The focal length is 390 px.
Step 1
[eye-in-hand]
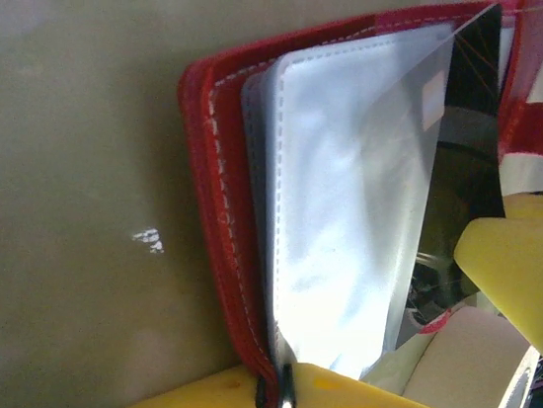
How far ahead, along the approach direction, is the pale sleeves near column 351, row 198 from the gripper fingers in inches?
0.3 inches.
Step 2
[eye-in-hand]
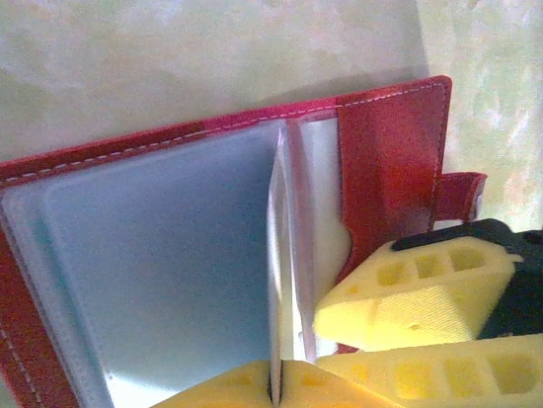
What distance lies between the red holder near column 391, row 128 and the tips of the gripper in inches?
Close to 3.4 inches.
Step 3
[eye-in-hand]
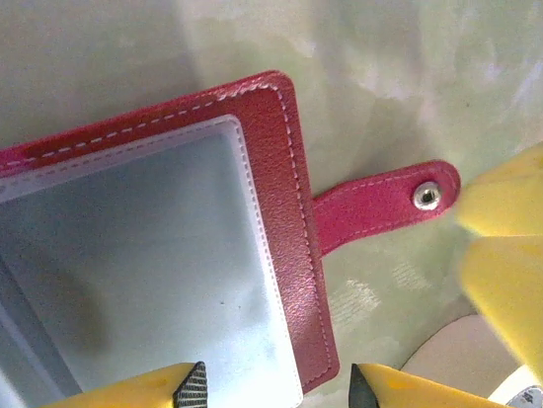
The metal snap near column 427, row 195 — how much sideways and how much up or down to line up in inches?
2.0 inches right and 0.8 inches up.
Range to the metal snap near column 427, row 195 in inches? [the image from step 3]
Somewhere near 5.1 inches.
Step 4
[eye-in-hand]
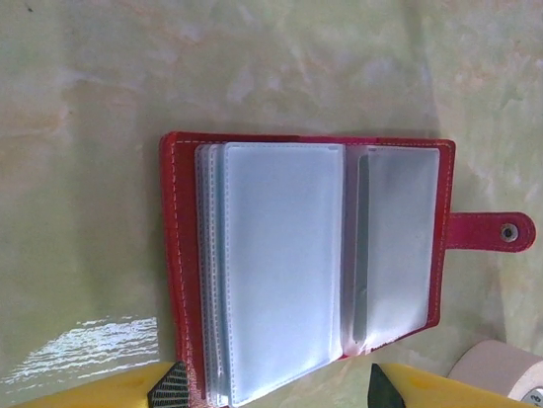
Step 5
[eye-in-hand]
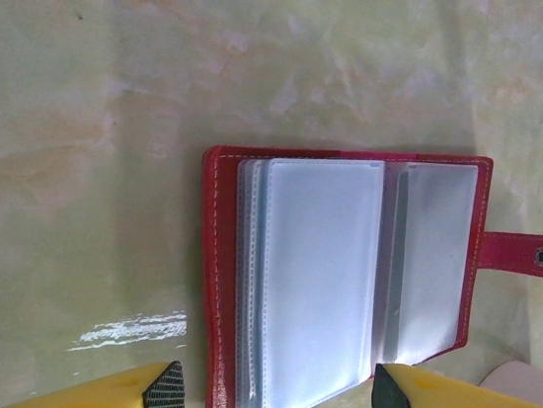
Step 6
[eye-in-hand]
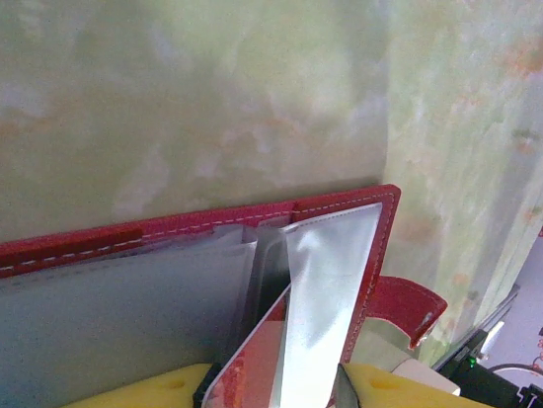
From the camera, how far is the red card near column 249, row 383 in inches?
Looks like 3.7 inches.
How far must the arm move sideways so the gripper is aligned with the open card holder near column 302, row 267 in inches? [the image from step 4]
Should be 0.4 inches right.
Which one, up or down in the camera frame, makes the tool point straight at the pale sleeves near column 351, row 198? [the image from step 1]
Shift up.
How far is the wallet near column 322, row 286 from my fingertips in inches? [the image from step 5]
I'd put it at 2.0 inches.
